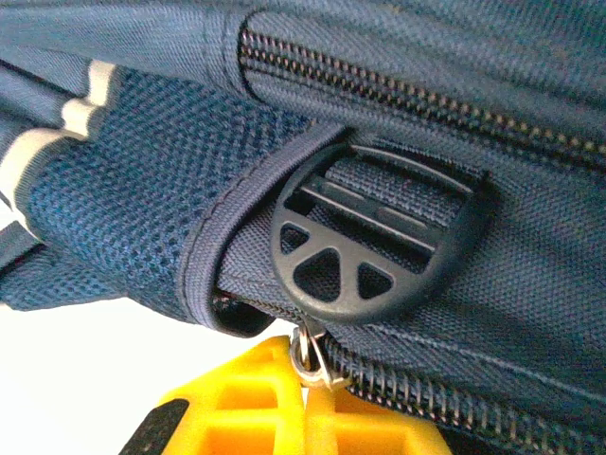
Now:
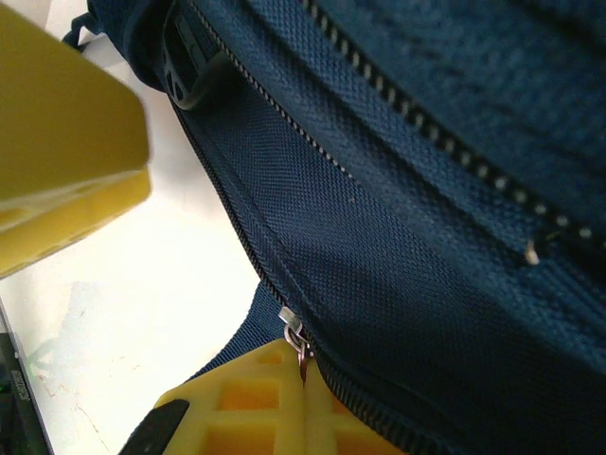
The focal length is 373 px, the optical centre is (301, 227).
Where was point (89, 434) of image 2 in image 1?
out of view
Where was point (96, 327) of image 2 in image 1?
out of view
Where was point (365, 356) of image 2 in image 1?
moved
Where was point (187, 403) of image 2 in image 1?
on the gripper
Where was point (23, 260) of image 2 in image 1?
out of view
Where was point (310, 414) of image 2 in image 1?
on the gripper
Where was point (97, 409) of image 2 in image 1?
out of view
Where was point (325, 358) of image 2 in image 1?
on the gripper
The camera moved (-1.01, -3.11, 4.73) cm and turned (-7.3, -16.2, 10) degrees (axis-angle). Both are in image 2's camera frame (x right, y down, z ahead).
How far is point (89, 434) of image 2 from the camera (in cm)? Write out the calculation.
Same point in image 1: out of view, so can't triangulate
Depth ≈ 21.7 cm
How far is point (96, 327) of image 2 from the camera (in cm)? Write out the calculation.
Same point in image 1: out of view, so can't triangulate
Depth ≈ 23.0 cm
